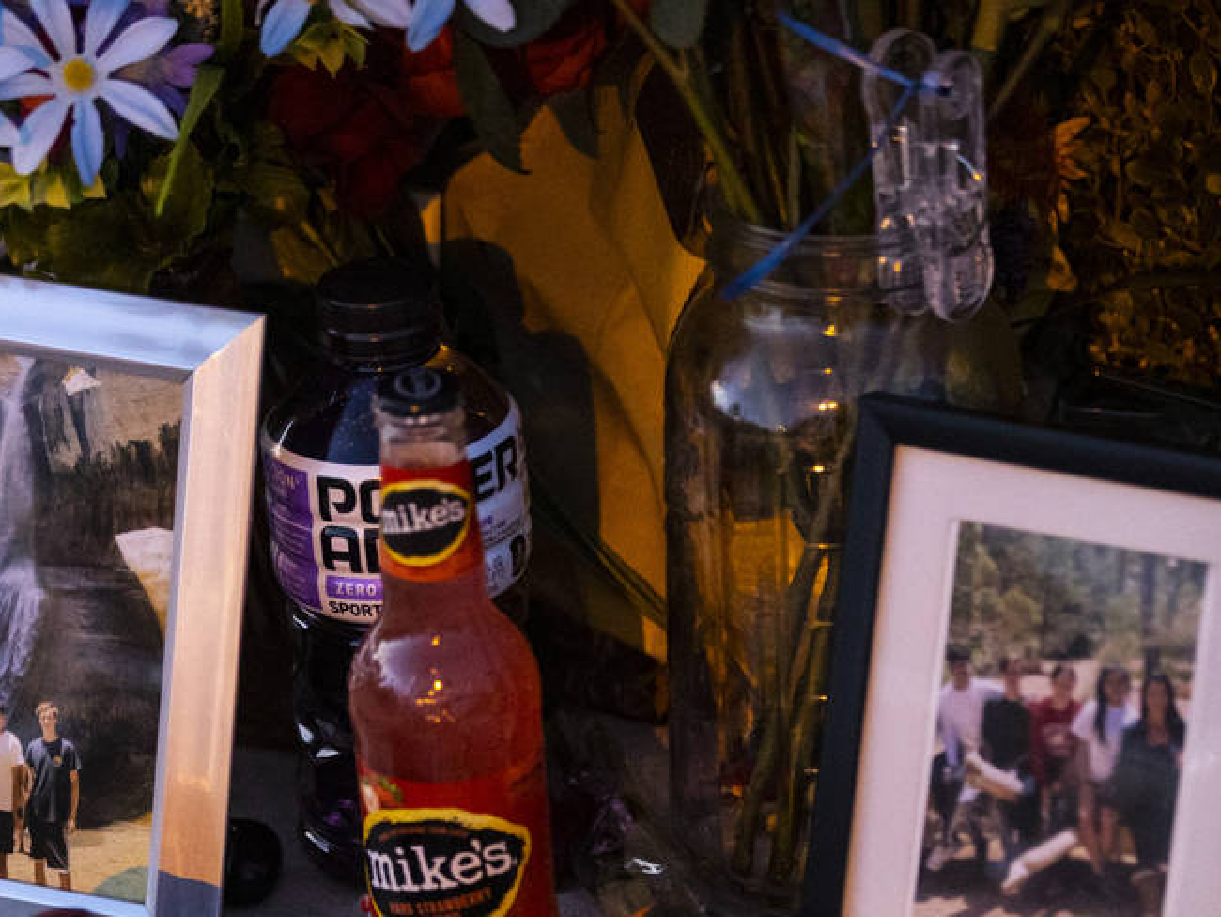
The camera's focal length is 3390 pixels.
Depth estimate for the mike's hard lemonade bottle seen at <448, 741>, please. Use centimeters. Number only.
117.3
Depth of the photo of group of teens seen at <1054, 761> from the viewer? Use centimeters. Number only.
113.2
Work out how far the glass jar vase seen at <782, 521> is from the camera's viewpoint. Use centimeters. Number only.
120.4
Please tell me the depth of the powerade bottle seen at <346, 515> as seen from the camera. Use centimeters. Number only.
122.9
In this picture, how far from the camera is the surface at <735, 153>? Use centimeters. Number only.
118.3
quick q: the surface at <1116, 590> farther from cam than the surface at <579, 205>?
no
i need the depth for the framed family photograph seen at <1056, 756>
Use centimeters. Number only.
113.1
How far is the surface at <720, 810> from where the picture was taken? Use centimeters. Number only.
126.7
